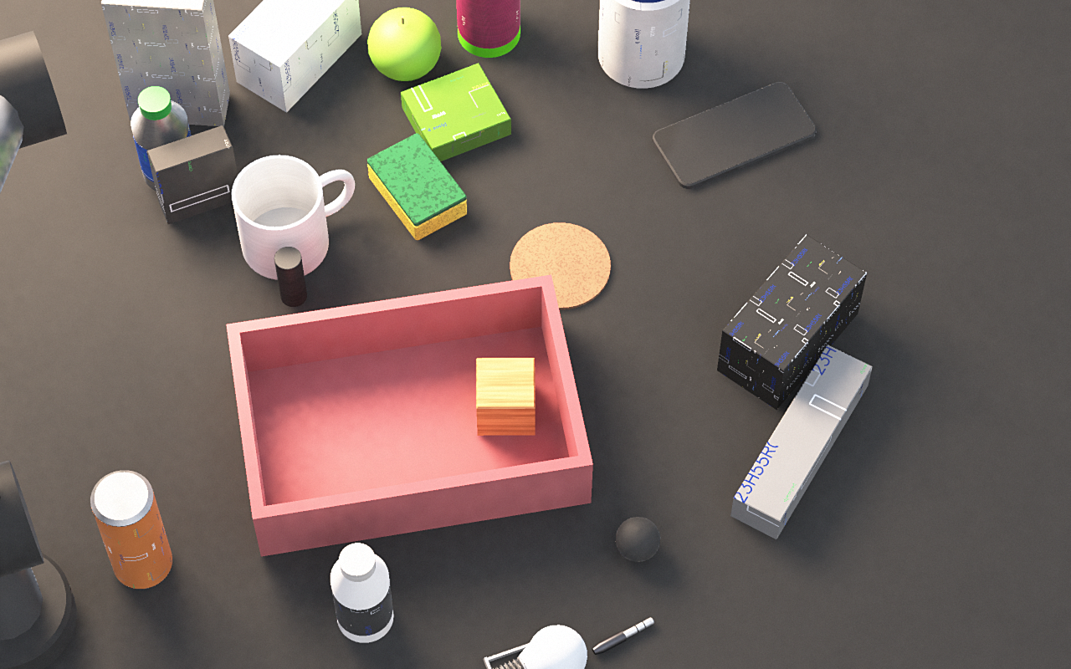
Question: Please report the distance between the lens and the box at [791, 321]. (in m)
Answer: 2.17 m

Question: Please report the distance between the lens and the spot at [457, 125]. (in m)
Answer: 2.34 m

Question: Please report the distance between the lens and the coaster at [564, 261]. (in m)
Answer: 2.29 m

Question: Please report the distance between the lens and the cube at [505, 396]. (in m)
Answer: 2.15 m

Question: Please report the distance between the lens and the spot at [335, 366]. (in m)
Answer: 2.23 m

